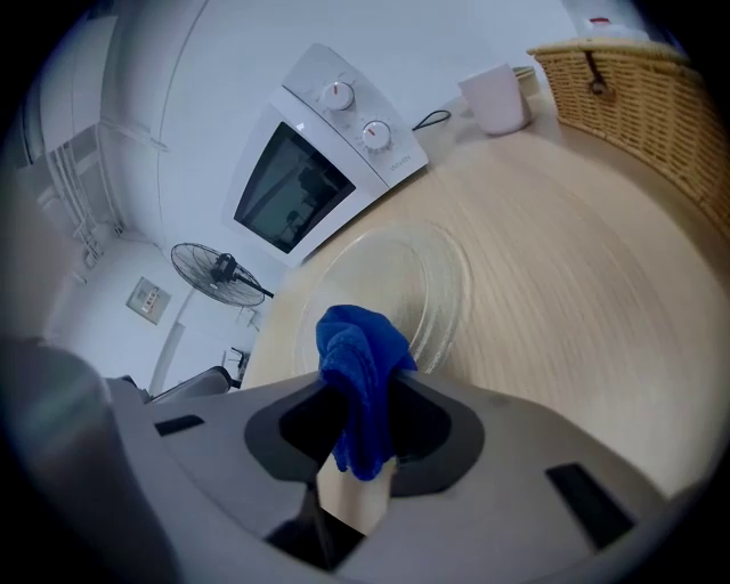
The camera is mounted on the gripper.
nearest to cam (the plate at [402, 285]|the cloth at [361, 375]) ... cloth
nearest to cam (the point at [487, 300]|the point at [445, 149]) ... point at [487, 300]
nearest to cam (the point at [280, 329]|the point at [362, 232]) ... point at [362, 232]
